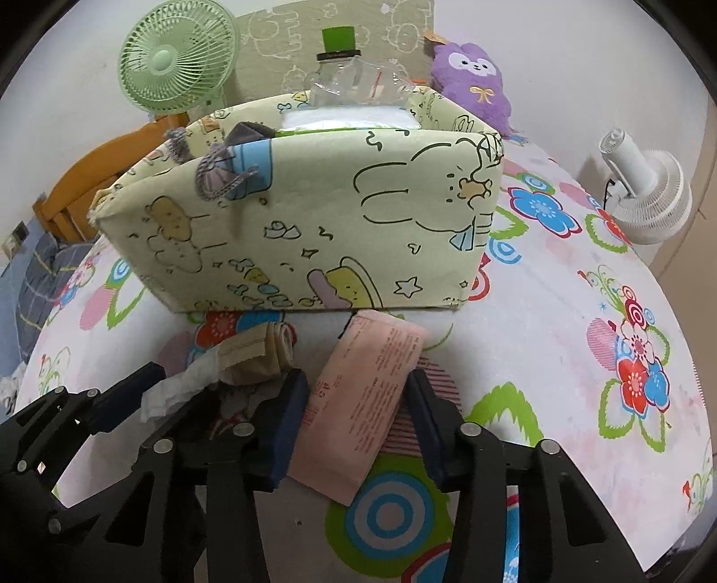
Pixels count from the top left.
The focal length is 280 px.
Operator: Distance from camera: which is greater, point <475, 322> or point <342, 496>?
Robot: Point <475, 322>.
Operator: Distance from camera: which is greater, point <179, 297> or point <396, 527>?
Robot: Point <179, 297>.
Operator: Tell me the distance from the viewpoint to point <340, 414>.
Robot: Roughly 4.5 inches.
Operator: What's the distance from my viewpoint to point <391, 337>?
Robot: Roughly 5.3 inches.
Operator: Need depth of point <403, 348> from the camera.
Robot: Roughly 5.1 inches.
